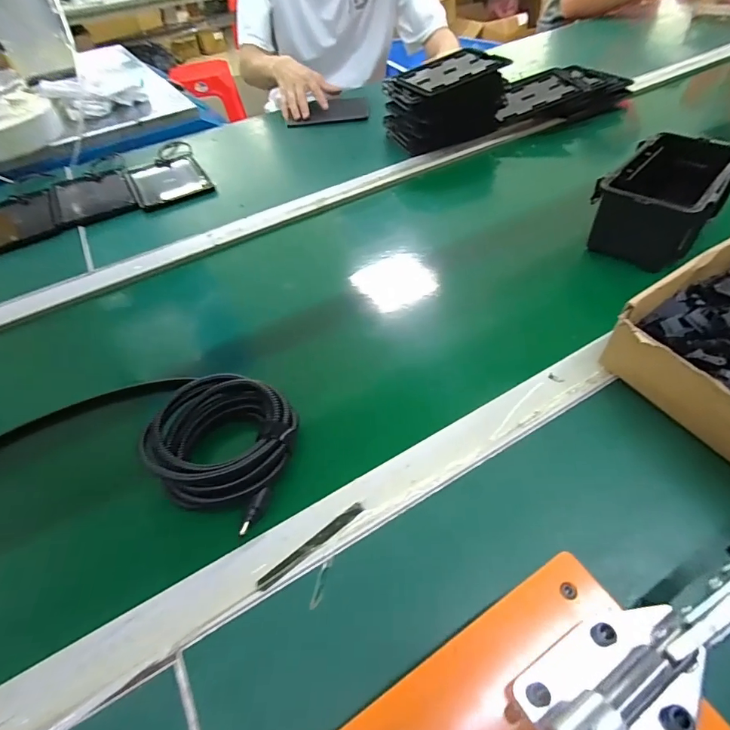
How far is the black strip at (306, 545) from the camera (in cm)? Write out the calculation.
Endpoints: (256, 589), (361, 505)
Physical size ≈ 9.9 cm
Apparent size = √((361 - 256)² + (589 - 505)²) = 134 px
Focal length ≈ 420 px
Distance = focal length × physical size / apparent size = 420 × 9.9 / 134 = 31.0 cm
